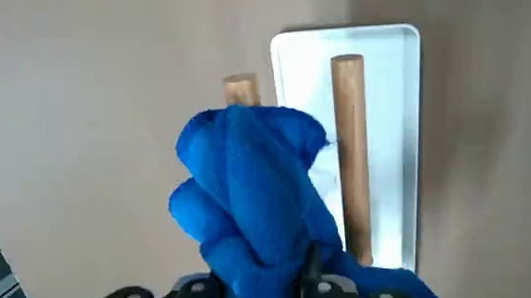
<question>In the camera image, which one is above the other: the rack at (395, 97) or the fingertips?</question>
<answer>the rack at (395, 97)</answer>
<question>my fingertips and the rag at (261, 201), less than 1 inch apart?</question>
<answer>no</answer>
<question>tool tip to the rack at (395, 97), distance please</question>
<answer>154 millimeters</answer>
